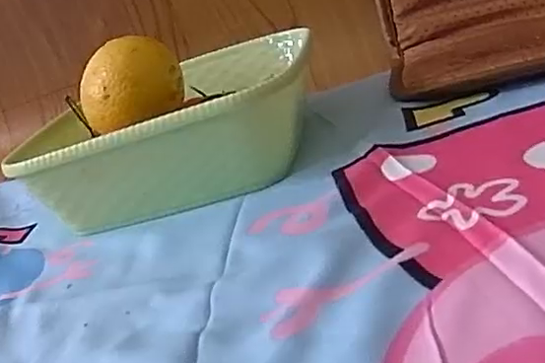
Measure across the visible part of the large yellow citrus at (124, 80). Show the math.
Physical size ≈ 6.1 cm
Edges: (79, 96), (178, 63)
Size in the image = √((178 - 79)² + (96 - 63)²) = 104 px
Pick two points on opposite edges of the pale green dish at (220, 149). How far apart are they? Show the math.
Physical size ≈ 15.4 cm
Edges: (26, 185), (303, 99)
Size in the image = √((303 - 26)² + (185 - 99)²) = 290 px
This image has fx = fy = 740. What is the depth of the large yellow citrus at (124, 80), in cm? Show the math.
Depth = focal length · physical size / size in the image = 740 · 6.1 / 104 = 43.4 cm
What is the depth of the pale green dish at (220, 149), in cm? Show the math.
Depth = focal length · physical size / size in the image = 740 · 15.4 / 290 = 39.3 cm
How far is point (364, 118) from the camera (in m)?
0.419
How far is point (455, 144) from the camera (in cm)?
33.8
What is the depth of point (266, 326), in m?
0.258
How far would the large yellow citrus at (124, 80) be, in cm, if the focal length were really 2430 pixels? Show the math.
Depth = focal length · physical size / size in the image = 2430 · 6.1 / 104 = 142.5 cm
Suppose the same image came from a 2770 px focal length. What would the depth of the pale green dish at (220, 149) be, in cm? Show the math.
Depth = focal length · physical size / size in the image = 2770 · 15.4 / 290 = 147.1 cm
